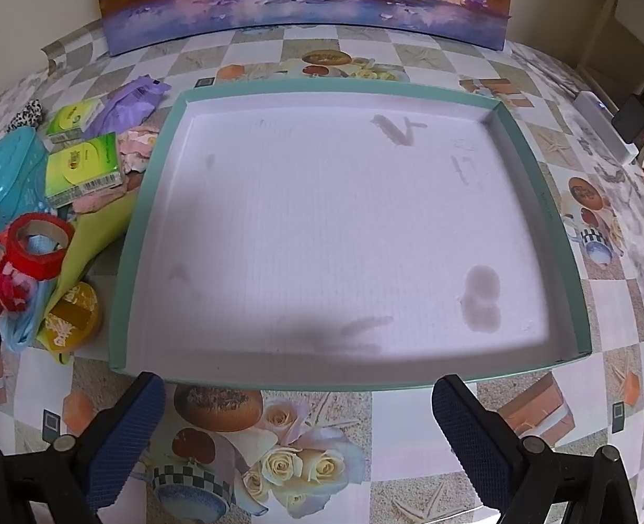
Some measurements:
closer to camera (the point at x=171, y=443 vs the point at x=176, y=103): The point at x=171, y=443.
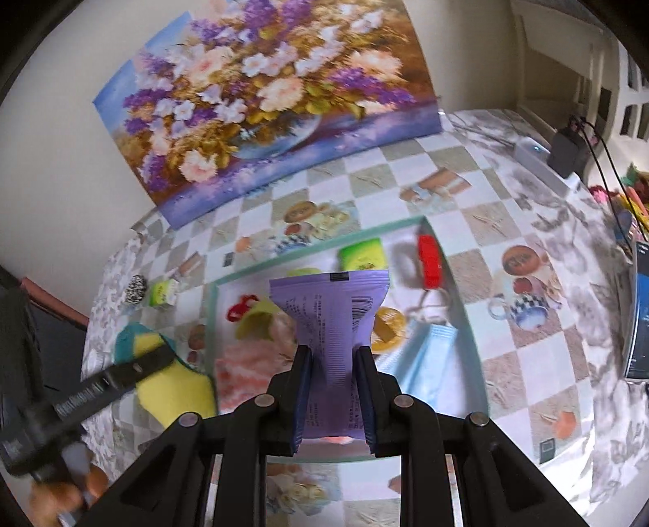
closer to camera (the point at x=222, y=198 vs the point at x=388, y=469): The point at x=388, y=469.
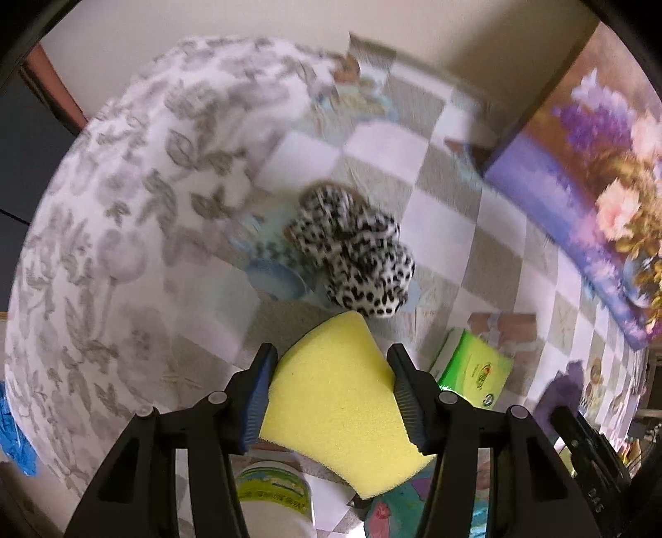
closer to camera (the point at x=281, y=271 vs the point at x=538, y=229): The point at x=281, y=271.
